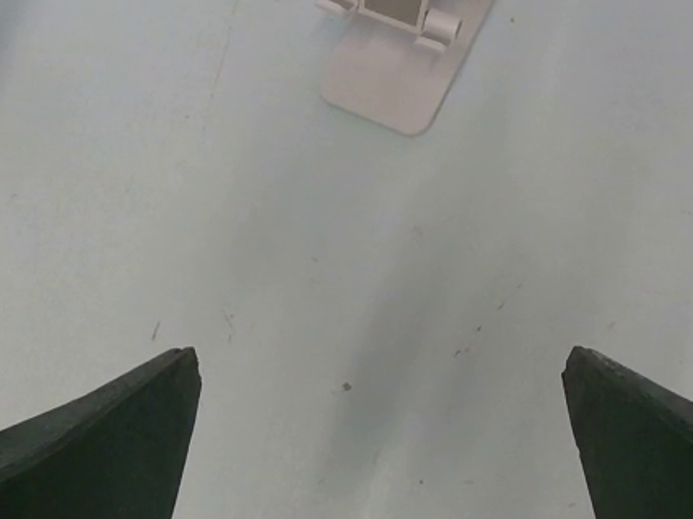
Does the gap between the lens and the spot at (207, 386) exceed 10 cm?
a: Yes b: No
a
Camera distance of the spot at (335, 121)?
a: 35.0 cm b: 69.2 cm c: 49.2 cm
a
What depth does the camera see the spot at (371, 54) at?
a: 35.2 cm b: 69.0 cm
a
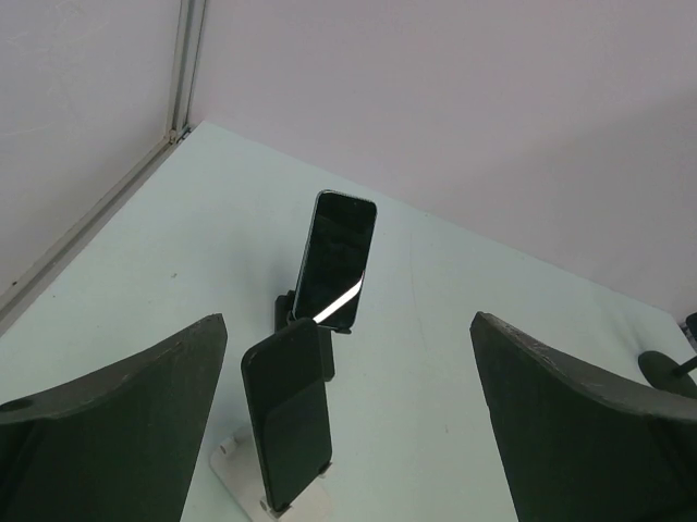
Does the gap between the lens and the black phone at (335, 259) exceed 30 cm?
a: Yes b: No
a
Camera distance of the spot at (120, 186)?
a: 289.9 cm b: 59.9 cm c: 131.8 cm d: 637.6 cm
b
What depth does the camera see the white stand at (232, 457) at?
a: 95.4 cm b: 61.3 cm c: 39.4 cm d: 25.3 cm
c
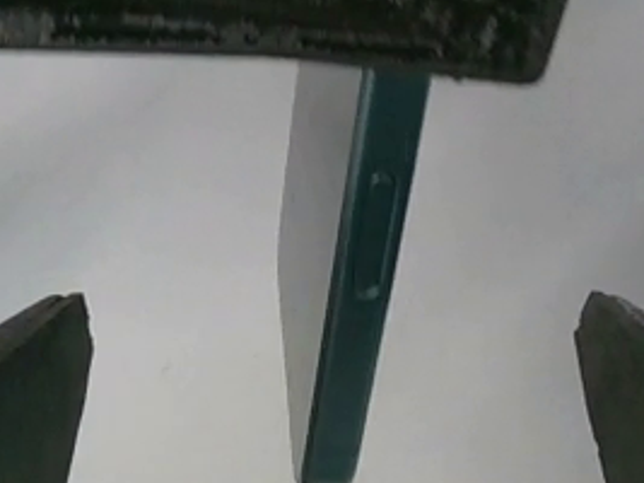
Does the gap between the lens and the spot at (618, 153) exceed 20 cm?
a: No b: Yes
b
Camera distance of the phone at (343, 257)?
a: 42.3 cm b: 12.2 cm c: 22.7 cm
b
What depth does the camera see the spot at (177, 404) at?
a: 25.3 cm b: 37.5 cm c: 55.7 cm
b
